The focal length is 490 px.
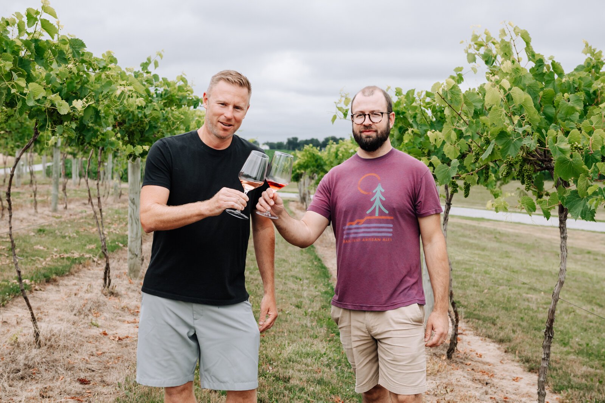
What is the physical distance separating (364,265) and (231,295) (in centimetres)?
77

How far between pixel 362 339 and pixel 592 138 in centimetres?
200

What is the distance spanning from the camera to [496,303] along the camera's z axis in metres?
9.53

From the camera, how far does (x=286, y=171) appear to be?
2.48m

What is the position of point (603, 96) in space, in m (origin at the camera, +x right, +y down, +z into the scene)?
(2.62, -0.92, 4.29)

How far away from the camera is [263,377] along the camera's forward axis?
4.68 m

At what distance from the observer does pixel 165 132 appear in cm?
825

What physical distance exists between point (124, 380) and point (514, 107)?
3.98m

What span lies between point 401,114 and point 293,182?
160ft

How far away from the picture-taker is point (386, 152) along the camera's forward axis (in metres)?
3.01

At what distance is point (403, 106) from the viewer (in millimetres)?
6359

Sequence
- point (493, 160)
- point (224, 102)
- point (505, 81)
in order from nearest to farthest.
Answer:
1. point (224, 102)
2. point (505, 81)
3. point (493, 160)

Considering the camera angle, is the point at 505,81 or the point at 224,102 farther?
the point at 505,81

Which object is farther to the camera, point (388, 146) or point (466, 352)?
point (466, 352)

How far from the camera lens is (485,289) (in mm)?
10812

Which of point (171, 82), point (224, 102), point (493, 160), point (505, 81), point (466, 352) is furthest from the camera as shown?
point (171, 82)

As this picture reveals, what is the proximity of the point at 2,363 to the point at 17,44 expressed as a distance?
2.81 m

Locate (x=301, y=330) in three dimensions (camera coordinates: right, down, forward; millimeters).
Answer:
(-7, 1686, 6441)

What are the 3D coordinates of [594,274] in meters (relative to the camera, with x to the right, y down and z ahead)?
(8.73, 2.18, 14.71)

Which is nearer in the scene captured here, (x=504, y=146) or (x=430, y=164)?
(x=504, y=146)

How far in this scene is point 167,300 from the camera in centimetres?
253

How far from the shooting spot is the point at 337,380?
15.5ft

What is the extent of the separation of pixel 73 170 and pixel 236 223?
3071 cm
